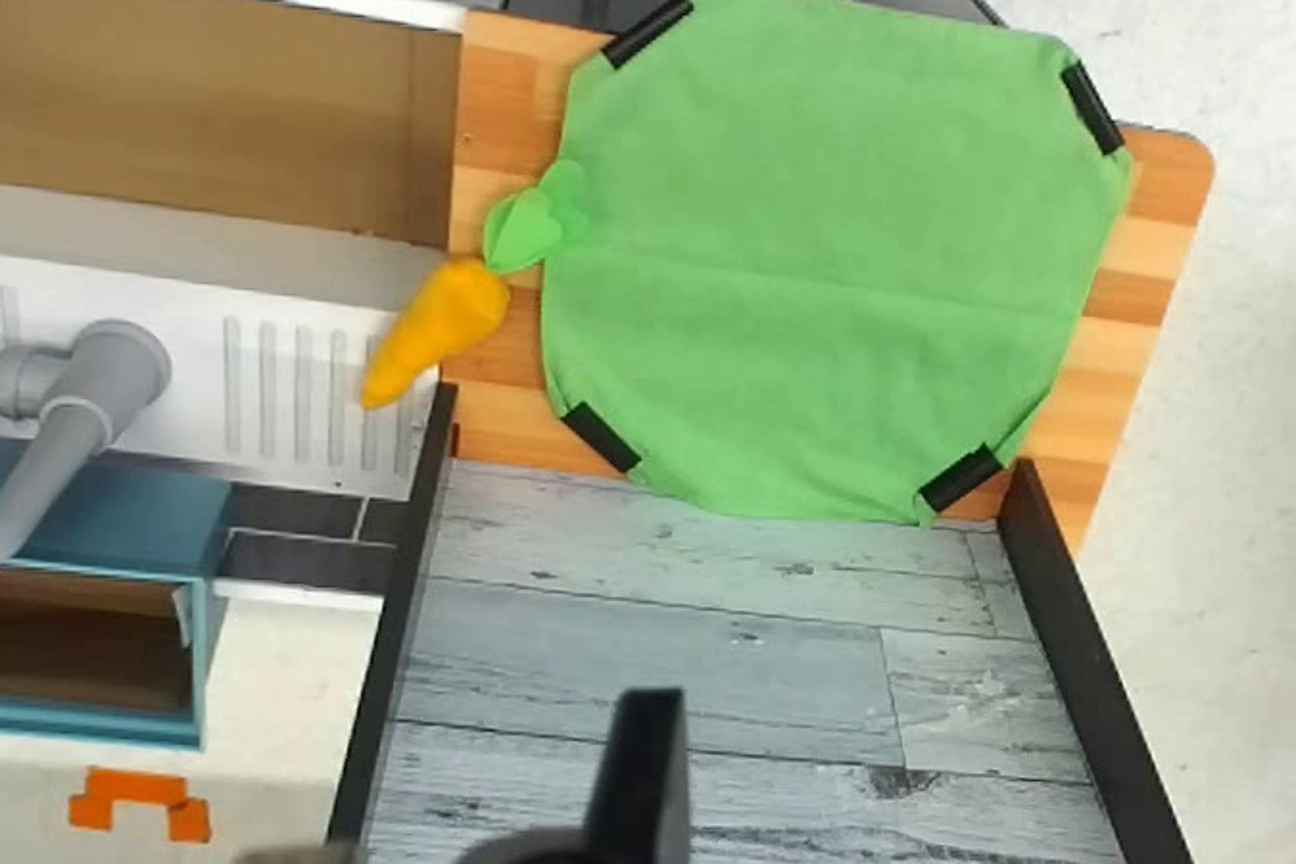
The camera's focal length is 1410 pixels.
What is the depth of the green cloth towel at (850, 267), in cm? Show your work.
True size ≈ 31.4 cm
Edge pixels: (507, 200), (1080, 313)
Apparent size = √((1080 − 507)² + (313 − 200)²) = 584 px
Distance = focal length × true size ÷ apparent size = 1410 × 31.4 ÷ 584 = 75.8 cm
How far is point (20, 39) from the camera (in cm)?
75.7
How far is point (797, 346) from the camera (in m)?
0.784
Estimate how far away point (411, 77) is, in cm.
78.4
